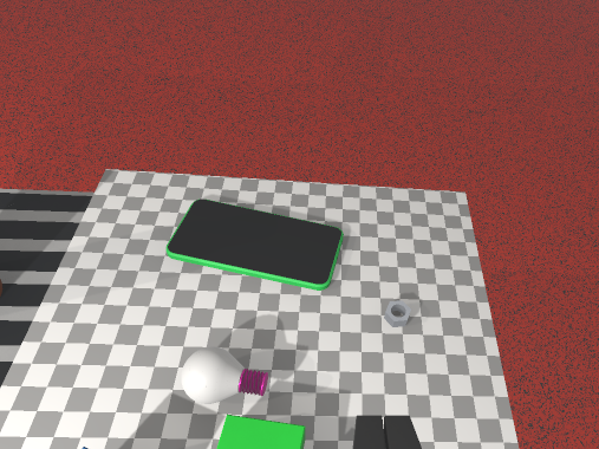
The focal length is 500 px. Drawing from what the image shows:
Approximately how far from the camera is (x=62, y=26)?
7.980ft

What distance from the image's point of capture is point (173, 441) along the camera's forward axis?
35.4cm

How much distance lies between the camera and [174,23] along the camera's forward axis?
8.177 ft

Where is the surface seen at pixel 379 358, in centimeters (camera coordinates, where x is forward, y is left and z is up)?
(39.0, -6.5, -10.7)

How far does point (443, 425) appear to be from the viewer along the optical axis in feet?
1.160

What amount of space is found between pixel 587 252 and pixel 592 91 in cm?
106.3

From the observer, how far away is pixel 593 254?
1.559 m

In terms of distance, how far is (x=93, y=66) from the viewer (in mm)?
2226

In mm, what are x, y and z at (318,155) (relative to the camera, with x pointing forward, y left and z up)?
(1877, -81, 258)

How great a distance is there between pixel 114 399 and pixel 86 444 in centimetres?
3.2

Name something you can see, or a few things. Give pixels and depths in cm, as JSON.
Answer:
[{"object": "phone", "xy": [256, 243], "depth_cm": 45.8}, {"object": "bulb", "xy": [219, 376], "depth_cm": 34.7}, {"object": "nut", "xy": [399, 307], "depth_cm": 41.4}]

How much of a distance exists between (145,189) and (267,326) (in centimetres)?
19.8

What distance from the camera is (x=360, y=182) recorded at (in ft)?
5.846

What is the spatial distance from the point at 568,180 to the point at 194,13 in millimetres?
1923

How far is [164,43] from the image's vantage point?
7.772 feet
